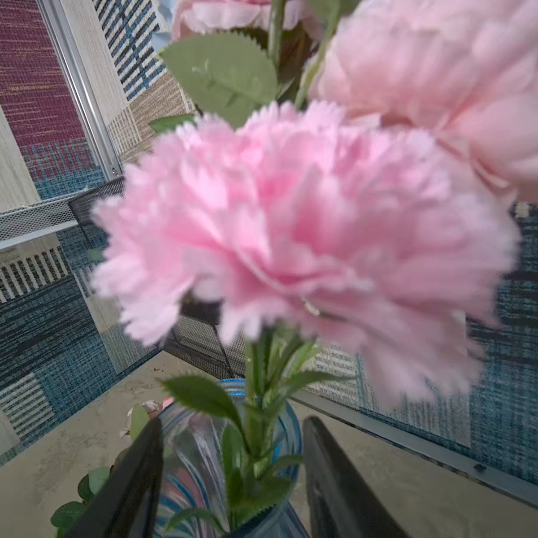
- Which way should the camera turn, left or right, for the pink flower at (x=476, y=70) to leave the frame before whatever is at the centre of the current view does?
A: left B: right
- A
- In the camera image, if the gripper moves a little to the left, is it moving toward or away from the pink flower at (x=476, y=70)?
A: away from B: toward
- A
